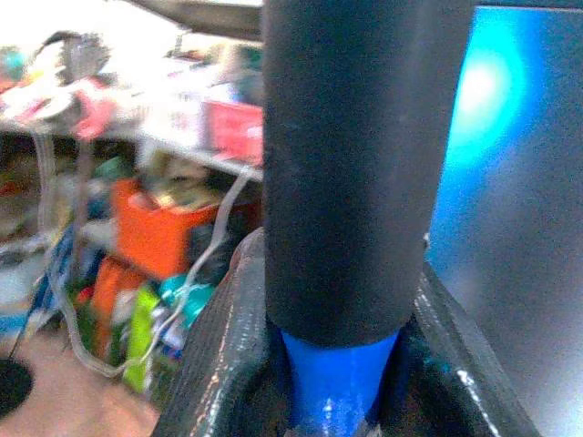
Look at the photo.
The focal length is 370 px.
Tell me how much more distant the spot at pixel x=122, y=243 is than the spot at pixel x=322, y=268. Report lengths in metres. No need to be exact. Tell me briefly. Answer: That's about 0.98 metres.
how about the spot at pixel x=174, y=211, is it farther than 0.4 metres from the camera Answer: yes
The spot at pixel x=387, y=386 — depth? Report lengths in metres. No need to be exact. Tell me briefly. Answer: The spot at pixel x=387, y=386 sits about 0.07 metres away.
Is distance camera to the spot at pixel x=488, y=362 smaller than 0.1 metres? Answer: yes
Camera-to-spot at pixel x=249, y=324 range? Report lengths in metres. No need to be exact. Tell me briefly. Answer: Somewhere near 0.06 metres.
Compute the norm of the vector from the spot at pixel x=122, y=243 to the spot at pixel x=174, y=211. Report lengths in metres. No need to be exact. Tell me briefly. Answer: It comes to 0.23 metres.
